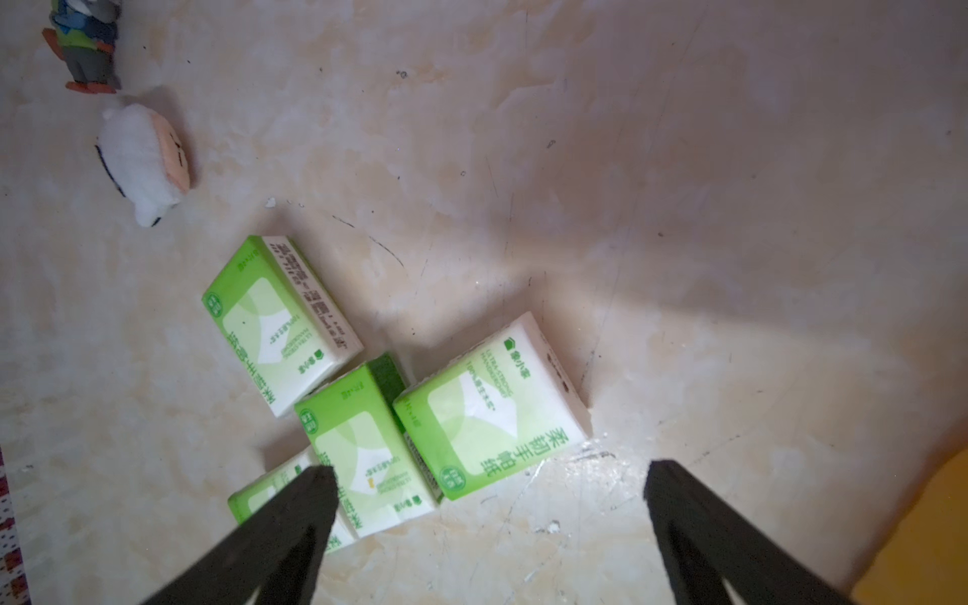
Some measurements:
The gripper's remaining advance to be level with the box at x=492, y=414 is 0.044 m.
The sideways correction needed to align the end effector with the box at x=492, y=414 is 0.003 m to the right.
